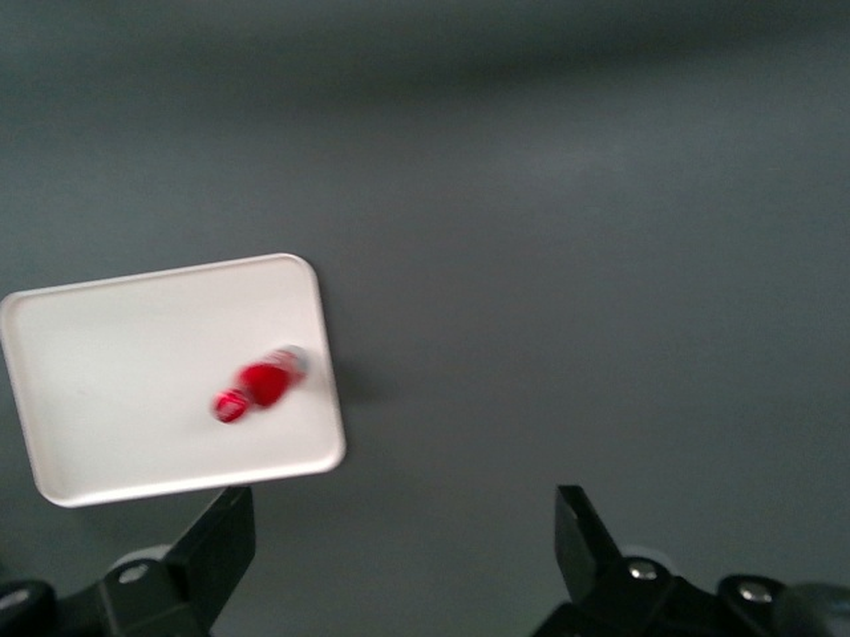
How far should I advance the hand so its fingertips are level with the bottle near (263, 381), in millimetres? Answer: about 346 mm
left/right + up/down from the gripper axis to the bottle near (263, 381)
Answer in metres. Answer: left by 0.158 m, down by 0.053 m
